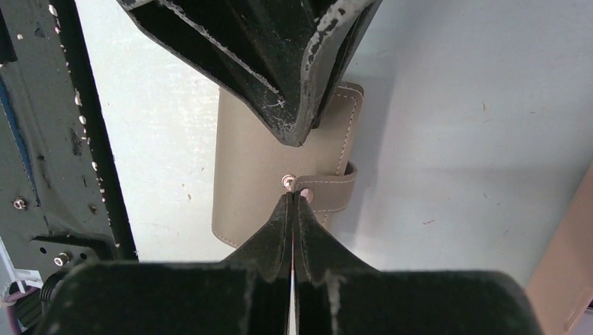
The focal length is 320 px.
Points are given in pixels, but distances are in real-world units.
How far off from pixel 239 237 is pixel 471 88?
0.144 metres

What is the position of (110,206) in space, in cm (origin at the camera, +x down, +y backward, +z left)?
(2.9, -24.0, 13.9)

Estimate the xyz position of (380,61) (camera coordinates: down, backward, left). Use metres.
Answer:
(-0.053, -0.162, -0.042)

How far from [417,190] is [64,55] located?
9.07 inches

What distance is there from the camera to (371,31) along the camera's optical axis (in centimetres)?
15.8

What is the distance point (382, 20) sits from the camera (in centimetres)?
15.5

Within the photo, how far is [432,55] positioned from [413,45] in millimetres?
11

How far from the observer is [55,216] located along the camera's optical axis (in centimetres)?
25.3

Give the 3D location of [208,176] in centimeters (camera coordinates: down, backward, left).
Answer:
(0.6, -21.1, 5.8)

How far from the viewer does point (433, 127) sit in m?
0.168

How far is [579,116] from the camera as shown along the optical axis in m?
0.151

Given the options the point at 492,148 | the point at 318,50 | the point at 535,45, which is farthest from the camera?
the point at 492,148

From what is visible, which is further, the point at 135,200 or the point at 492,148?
the point at 135,200

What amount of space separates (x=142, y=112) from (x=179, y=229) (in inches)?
3.39

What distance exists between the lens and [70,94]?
210 millimetres

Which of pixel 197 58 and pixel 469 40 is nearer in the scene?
pixel 197 58

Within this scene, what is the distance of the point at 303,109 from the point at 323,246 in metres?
0.044

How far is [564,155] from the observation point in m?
0.159

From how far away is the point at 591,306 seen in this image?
169 millimetres

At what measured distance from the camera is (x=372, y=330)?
0.098 ft

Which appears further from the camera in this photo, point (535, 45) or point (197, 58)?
point (535, 45)

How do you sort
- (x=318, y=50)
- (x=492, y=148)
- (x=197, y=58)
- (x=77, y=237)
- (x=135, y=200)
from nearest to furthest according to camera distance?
(x=318, y=50)
(x=197, y=58)
(x=492, y=148)
(x=135, y=200)
(x=77, y=237)
